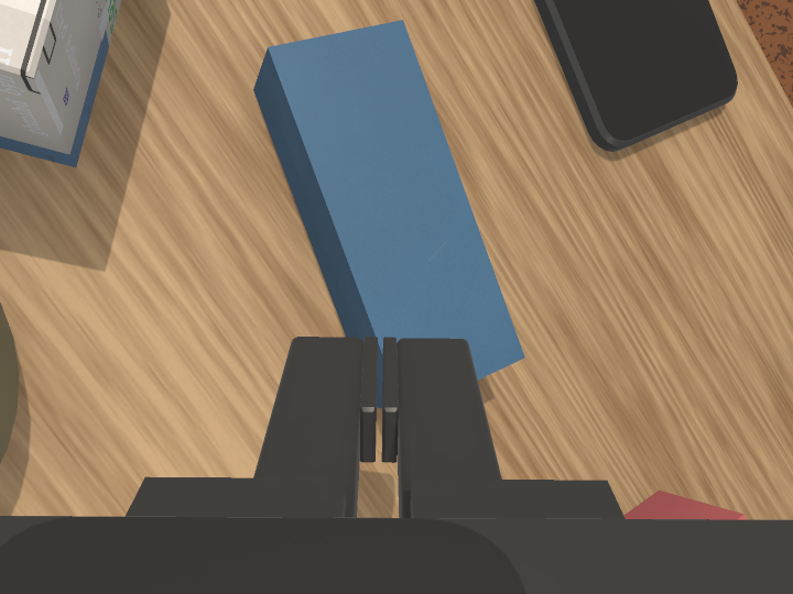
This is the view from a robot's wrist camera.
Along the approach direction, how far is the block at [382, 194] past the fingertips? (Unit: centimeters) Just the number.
6.1
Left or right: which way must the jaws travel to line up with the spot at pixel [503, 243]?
right
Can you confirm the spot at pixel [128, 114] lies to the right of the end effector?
no
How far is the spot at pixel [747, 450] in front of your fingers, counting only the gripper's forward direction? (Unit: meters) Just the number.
0.089
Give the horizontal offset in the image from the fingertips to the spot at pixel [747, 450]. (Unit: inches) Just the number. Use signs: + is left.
-5.6
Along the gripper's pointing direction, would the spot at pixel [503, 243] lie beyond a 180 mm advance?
no
